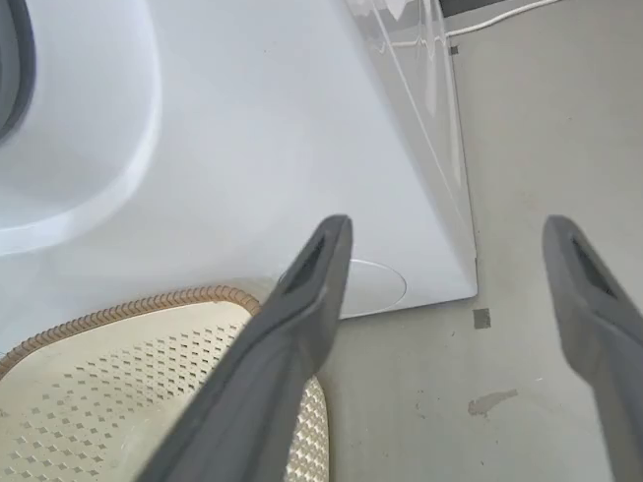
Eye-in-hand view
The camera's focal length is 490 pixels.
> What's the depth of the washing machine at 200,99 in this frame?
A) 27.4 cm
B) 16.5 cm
A
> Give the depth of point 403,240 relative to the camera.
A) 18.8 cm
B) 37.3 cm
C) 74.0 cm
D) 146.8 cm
B
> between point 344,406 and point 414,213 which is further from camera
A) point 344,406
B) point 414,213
A
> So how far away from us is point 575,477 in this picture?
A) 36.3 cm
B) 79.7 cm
A
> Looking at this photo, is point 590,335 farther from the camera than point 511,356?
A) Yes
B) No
B
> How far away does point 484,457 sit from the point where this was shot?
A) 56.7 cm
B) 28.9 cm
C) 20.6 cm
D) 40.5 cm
D
